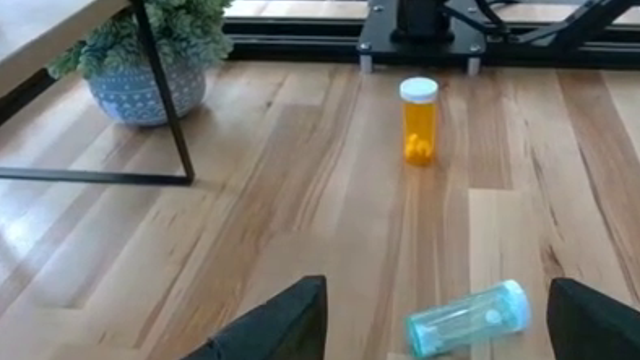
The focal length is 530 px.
[INFO] distant one of the upright orange bottle located at (419, 119), the blue bottle located at (467, 318): The upright orange bottle
[INFO] depth of point (163, 188): 41.1 cm
[INFO] the upright orange bottle located at (419, 119) ↔ point (314, 41) distance: 22.6 cm
[INFO] distance camera to point (499, 151): 40.4 cm
[INFO] point (215, 289) distance from lens: 32.2 cm
[INFO] depth of point (314, 41): 56.7 cm
[INFO] point (567, 67)-point (205, 164) closer to camera: Point (205, 164)
[INFO] Euclidean point (205, 164)–the blue bottle located at (467, 318): 25.0 cm
